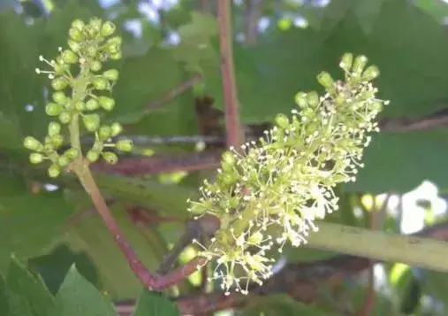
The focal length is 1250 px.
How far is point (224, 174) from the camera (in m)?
0.236
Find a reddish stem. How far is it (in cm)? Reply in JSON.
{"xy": [122, 241], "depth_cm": 25.5}
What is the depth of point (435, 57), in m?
0.327
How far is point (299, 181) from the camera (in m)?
0.234
